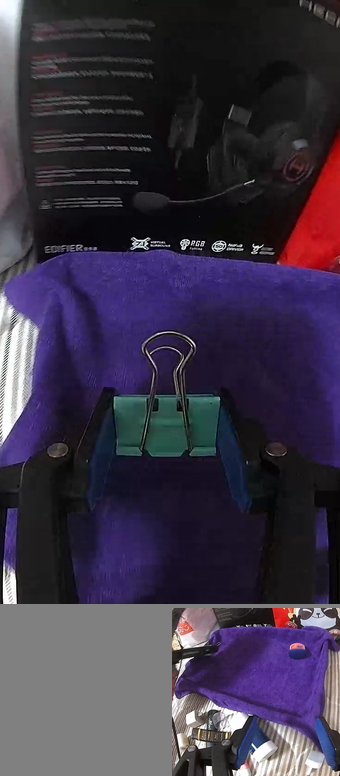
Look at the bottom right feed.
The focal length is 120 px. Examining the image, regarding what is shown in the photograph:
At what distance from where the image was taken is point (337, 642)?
0.23 m

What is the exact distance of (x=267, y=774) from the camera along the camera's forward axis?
0.515 ft

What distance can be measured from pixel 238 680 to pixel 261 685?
0.185 feet

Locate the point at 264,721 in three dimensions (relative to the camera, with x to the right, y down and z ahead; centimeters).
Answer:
(1.4, 4.9, 20.3)

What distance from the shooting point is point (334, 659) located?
0.22 m

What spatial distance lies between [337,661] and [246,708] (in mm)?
212

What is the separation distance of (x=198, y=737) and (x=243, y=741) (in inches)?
6.18

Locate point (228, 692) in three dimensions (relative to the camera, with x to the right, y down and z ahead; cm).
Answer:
(-5.8, 0.1, 25.3)

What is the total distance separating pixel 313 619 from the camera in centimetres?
23.0

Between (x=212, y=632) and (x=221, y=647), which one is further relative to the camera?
(x=212, y=632)

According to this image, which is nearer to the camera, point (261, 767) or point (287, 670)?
point (261, 767)

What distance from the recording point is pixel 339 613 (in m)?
0.19

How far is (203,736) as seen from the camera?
0.20 meters

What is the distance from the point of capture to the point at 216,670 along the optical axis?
11.90 inches

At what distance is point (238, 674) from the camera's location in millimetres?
269

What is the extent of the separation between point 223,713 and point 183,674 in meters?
0.17

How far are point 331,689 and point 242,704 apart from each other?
158 millimetres

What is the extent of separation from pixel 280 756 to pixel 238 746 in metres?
0.12

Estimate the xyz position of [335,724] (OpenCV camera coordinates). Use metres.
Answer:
(0.123, 0.054, 0.160)

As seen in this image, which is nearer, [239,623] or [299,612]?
[299,612]

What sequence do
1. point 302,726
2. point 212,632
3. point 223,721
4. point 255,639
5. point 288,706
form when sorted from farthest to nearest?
point 212,632 > point 255,639 > point 223,721 > point 288,706 > point 302,726

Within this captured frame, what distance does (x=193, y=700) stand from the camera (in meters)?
0.28

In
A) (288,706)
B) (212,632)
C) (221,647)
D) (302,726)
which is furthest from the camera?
(212,632)
